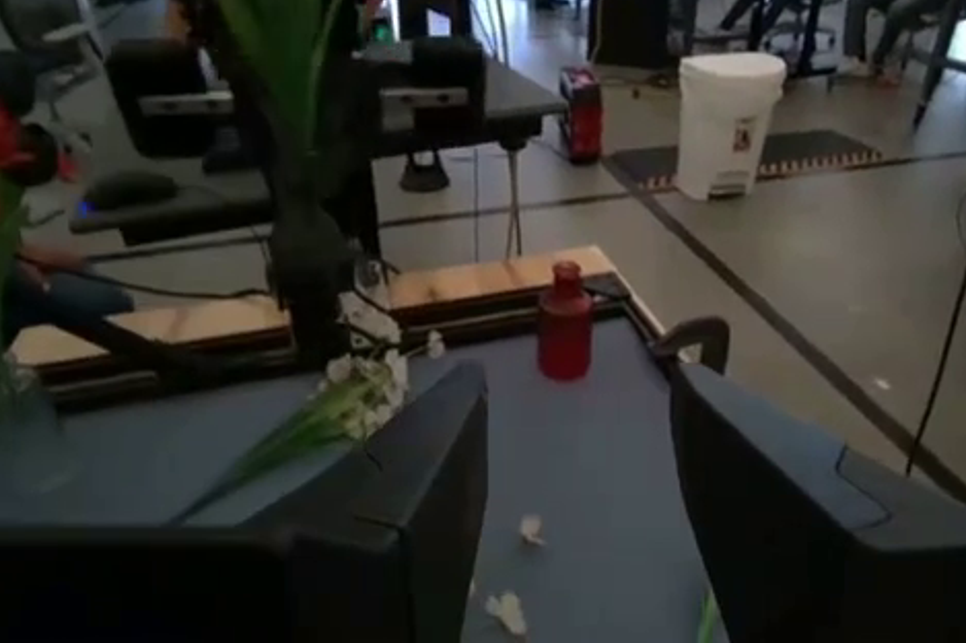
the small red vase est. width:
56 millimetres
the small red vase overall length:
129 millimetres
